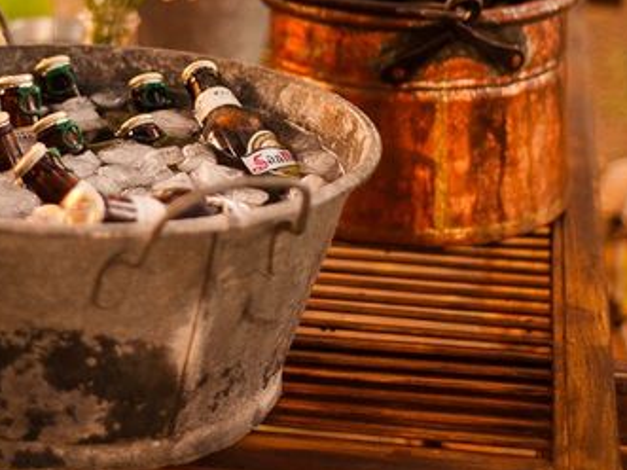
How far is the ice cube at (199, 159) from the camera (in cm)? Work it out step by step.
Edges: (177, 165), (217, 165)
True size ≈ 4.8 cm
Apparent size = 217 - 177 = 40 px
Focal length ≈ 1490 px
Distance = focal length · true size / apparent size = 1490 · 4.8 / 40 = 178.8 cm
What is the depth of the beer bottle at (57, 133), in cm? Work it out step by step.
Edges: (33, 133), (83, 133)
True size ≈ 6.1 cm
Apparent size = 83 - 33 = 50 px
Distance = focal length · true size / apparent size = 1490 · 6.1 / 50 = 181.8 cm
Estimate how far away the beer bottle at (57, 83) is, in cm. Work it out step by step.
Edges: (48, 57), (65, 103)
True size ≈ 6.5 cm
Apparent size = √((65 - 48)² + (103 - 57)²) = 49 px
Distance = focal length · true size / apparent size = 1490 · 6.5 / 49 = 197.7 cm
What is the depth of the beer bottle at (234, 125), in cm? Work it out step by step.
Edges: (194, 61), (297, 177)
True size ≈ 19.0 cm
Apparent size = √((297 - 194)² + (177 - 61)²) = 155 px
Distance = focal length · true size / apparent size = 1490 · 19.0 / 155 = 182.6 cm
